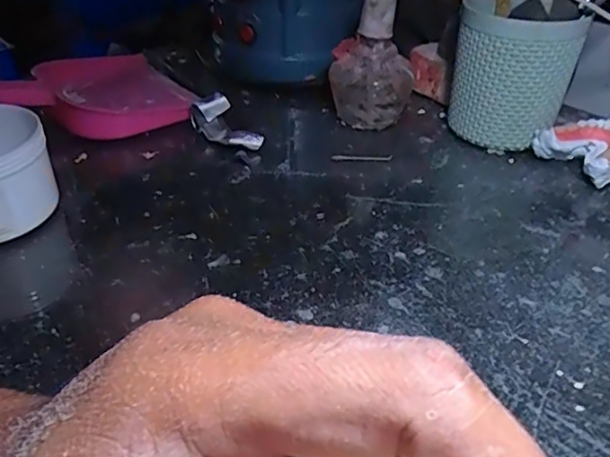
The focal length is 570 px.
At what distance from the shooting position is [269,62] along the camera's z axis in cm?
56.2

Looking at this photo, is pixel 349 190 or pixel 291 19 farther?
pixel 291 19

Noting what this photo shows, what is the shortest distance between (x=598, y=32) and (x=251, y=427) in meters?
0.570

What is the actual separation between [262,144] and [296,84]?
121 millimetres

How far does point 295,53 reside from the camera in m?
0.557

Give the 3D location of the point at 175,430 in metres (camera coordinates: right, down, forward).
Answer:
(-0.021, 0.032, 0.090)

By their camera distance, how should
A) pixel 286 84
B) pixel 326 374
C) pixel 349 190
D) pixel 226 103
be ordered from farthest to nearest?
pixel 286 84 → pixel 226 103 → pixel 349 190 → pixel 326 374

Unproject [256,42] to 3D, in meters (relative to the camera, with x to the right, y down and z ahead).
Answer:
(-0.048, -0.185, 0.560)

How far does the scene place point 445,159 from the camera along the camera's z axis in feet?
1.545

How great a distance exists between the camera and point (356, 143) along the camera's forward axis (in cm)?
48.8

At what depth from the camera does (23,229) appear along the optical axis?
0.370 m

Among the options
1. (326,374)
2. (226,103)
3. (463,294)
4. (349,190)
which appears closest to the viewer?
(326,374)

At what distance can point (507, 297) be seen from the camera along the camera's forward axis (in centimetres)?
33.6

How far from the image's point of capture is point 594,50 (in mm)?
545

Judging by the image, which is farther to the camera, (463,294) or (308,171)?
(308,171)

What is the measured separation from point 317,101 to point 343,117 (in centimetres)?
4.4

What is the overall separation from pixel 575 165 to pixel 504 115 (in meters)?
0.071

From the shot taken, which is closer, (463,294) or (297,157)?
(463,294)

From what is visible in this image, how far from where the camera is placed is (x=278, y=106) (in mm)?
548

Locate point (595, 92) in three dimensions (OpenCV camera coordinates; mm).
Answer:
(281, -132, 556)

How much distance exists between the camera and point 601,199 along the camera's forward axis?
0.423 m

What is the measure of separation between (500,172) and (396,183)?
87mm

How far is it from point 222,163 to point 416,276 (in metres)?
0.192
